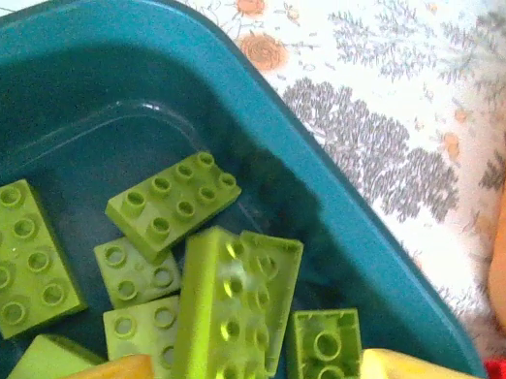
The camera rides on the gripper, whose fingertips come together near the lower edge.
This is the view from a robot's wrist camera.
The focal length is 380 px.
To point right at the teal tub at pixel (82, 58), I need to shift 3 in left and 3 in up.
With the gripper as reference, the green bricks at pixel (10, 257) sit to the left.
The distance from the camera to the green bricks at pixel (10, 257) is 6 in.
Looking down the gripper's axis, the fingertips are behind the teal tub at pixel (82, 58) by 5 in.
